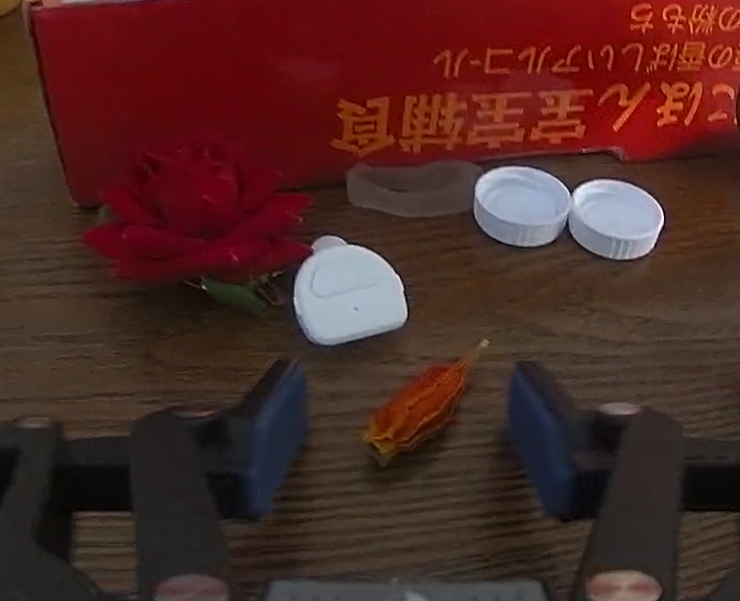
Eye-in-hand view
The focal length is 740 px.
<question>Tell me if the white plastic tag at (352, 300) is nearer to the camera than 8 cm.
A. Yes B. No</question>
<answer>B.</answer>
